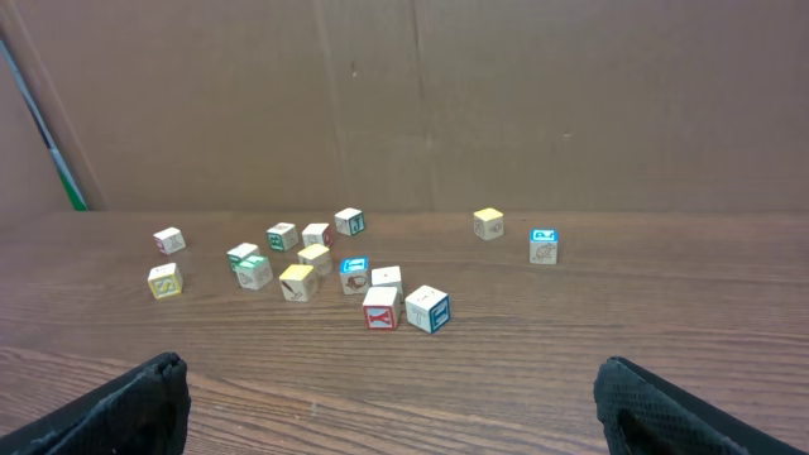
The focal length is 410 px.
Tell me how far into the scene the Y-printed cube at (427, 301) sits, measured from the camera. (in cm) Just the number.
38.4

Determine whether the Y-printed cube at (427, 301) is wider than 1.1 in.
yes

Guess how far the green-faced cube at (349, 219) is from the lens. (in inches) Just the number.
23.5

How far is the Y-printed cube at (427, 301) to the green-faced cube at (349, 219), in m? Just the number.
0.248

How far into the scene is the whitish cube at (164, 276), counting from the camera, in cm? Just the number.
50.3

